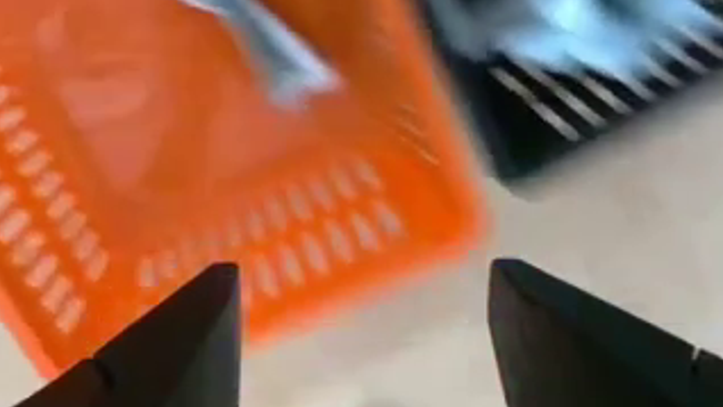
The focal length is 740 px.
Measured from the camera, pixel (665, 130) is 23.6 centimetres away.
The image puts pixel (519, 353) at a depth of 9.6 centimetres.
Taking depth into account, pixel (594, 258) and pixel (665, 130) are 4.6 centimetres apart.
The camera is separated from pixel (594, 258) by 25.1 centimetres.
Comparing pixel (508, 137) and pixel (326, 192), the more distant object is pixel (326, 192).
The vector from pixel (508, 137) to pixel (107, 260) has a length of 12.0 centimetres.
